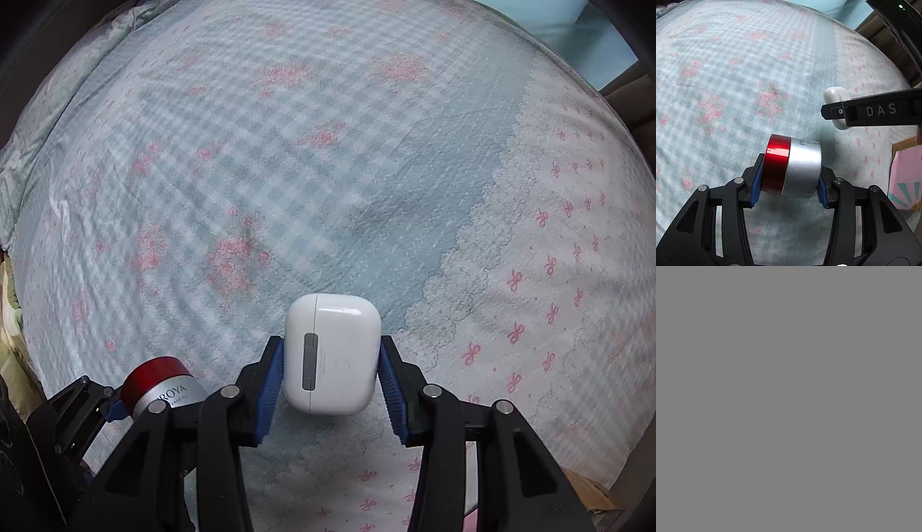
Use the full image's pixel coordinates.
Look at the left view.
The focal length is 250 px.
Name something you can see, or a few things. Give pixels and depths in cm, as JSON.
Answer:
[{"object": "white earbud case", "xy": [332, 354], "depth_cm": 10.2}]

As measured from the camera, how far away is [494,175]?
5.96 inches

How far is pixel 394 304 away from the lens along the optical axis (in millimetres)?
157

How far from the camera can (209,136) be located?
177mm

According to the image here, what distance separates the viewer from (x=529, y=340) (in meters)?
0.142

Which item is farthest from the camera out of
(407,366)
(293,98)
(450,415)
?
(293,98)

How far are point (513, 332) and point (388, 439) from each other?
0.394ft

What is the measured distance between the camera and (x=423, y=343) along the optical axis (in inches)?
6.07

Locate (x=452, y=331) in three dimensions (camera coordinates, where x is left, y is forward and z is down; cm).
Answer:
(-8.4, 15.2, 3.5)

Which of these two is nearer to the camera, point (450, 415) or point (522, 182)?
point (450, 415)

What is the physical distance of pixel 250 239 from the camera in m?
0.168

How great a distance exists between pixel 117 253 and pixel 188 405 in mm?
206

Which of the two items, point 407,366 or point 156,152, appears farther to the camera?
point 156,152

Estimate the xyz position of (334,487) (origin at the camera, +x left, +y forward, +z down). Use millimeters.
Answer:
(-6, 155, 171)

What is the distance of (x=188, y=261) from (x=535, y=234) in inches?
10.74

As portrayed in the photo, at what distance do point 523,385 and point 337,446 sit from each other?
15.2cm

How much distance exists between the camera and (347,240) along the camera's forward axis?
0.531 feet

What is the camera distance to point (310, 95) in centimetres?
16.9
